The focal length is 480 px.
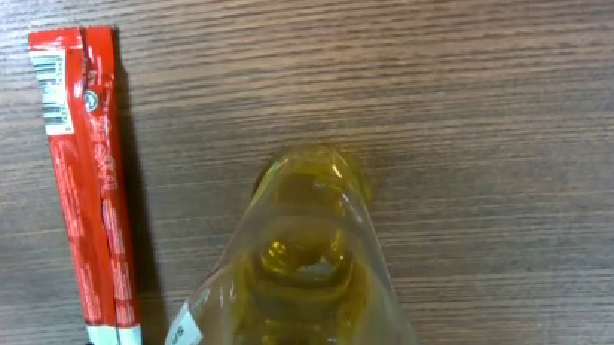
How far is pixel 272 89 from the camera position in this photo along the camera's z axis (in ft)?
0.620

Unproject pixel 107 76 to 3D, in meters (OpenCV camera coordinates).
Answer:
(-0.078, -0.037, 0.186)

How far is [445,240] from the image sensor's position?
0.654ft

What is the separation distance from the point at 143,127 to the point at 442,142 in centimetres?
11.9

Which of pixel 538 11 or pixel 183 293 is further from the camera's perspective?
pixel 183 293

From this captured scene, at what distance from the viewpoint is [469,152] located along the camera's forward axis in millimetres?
191

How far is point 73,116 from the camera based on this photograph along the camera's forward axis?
18.4 cm

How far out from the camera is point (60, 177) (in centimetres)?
19.0

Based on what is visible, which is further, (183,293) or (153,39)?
(183,293)

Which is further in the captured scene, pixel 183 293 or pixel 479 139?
pixel 183 293

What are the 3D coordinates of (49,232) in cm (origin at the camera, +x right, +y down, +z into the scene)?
(-11.4, 2.7, 20.6)

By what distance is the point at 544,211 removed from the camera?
19.5 cm

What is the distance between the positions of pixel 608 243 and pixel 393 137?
0.098 m

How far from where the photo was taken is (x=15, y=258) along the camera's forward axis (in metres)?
0.210

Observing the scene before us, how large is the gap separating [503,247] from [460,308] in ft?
0.105

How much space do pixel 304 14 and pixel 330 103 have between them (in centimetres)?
3.4

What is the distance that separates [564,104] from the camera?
0.186 metres

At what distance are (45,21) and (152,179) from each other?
7.4 cm

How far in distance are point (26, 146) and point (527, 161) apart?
8.05 inches

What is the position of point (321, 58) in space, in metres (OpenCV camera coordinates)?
(0.005, -0.043, 0.186)

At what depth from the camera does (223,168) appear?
197 mm
